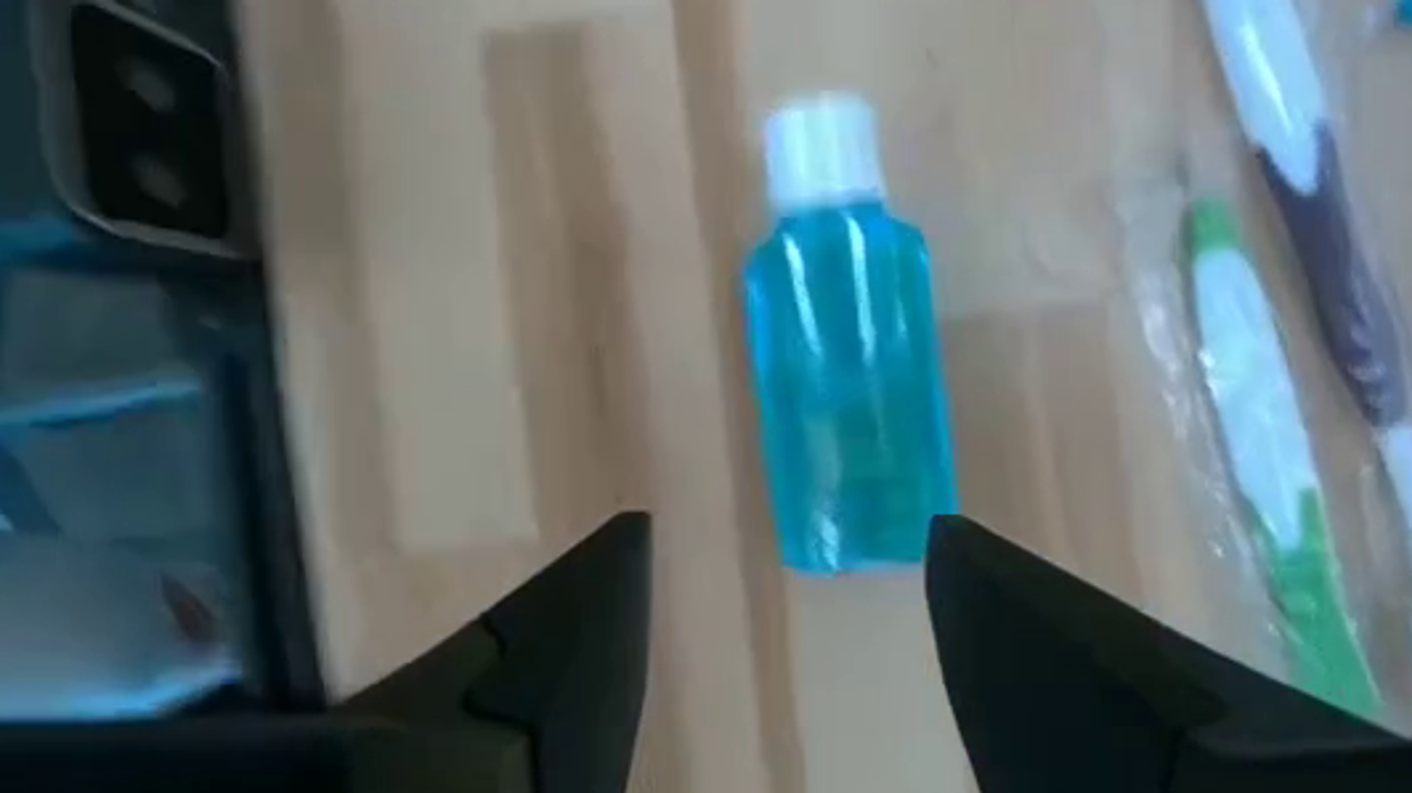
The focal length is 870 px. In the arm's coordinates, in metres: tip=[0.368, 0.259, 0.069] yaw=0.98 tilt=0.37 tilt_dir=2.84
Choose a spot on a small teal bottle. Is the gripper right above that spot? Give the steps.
Small teal bottle: at (847, 362)
Going straight down, the gripper lands at: (795, 495)
Gap right in the image ≈ 0.011 m
Gap up in the image ≈ 0.025 m
Image right, in the arm's axes = (cos(yaw), sin(yaw)) = (cos(0.98), sin(0.98)) = (0.557, 0.830)
Image up, in the arm's axes = (-sin(yaw), cos(yaw)) = (-0.830, 0.557)
Move = gap right · image right + gap up · image up = 0.011 · (0.557, 0.830) + 0.025 · (-0.830, 0.557) = (-0.015, 0.023) m
New position = tip + move = (0.368, 0.259) + (-0.015, 0.023) = (0.353, 0.282) m
Distance to move = √((-0.015)² + 0.023²) = 0.027 m
Lined up (within 0.02 m)? 0.027 ≥ 0.02, so no
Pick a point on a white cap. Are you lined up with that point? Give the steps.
White cap: at (818, 131)
Going straight down, the gripper lands at: (795, 495)
Gap right in the image ≈ 0.005 m
Gap up in the image ≈ 0.068 m
Image right, in the arm's axes = (cos(yaw), sin(yaw)) = (cos(0.98), sin(0.98)) = (0.557, 0.830)
Image up, in the arm's axes = (-sin(yaw), cos(yaw)) = (-0.830, 0.557)
Move = gap right · image right + gap up · image up = 0.005 · (0.557, 0.830) + 0.068 · (-0.830, 0.557) = (-0.054, 0.042) m
New position = tip + move = (0.368, 0.259) + (-0.054, 0.042) = (0.314, 0.301) m
Distance to move = √((-0.054)² + 0.042²) = 0.068 m
Lined up (within 0.02 m)? 0.068 ≥ 0.02, so no
